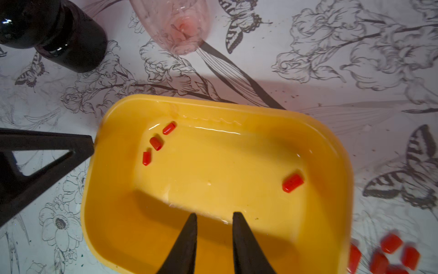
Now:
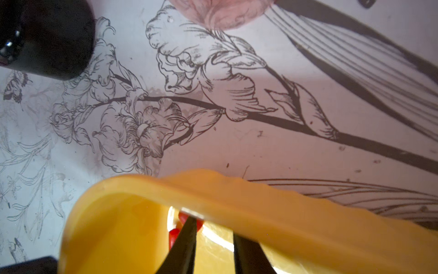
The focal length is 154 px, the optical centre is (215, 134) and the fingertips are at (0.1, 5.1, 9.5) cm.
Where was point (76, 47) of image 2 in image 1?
[93, 54]
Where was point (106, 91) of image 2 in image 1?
[110, 81]
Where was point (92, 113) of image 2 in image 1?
[97, 93]
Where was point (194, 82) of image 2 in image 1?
[163, 77]
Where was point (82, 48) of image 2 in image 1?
[97, 55]
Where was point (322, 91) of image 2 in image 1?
[215, 82]
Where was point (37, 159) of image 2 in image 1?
[43, 127]
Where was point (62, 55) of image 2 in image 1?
[83, 57]
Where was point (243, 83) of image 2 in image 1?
[185, 78]
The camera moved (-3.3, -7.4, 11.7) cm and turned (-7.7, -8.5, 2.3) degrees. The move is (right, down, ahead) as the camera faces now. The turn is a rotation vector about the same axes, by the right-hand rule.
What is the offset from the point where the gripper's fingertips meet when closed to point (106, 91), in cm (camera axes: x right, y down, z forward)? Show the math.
Same point in image 1: (110, 81)
Lens distortion: small
Without the rotation = (110, 81) rotated by (7.7, 8.5, -2.3) degrees = (134, 66)
Shift in x = 134 - 106 = 28 px
Pixels from centre = 134 - 215 = -81 px
Depth = (focal length * move right - pixels from centre * move ahead) / shift = (154 * (-3.3) - (-81) * 11.7) / 28 = (-508.2 - (-947.7)) / 28 = 439.5 / 28 = 15.7 cm
Right of the camera ≈ -11.1 cm
Down from the camera ≈ -4.0 cm
From the fingertips = (right, down, depth) - fingertips = (-11.1, -4.0, 15.7) - (0.1, 5.1, 9.5) = (-11.2, -9.1, 6.2) cm
Would closing now pinch that exact spot? no
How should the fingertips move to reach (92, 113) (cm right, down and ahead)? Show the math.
Same point in image 1: (97, 93)
Lens distortion: small, but non-square pixels can throw off triangulation
Depth ≈ 16.6 cm
Right of the camera ≈ -13.3 cm
Down from the camera ≈ -2.1 cm
From the fingertips = (right, down, depth) - fingertips = (-13.3, -2.1, 16.6) - (0.1, 5.1, 9.5) = (-13.4, -7.2, 7.1) cm
Would closing now pinch that exact spot? no
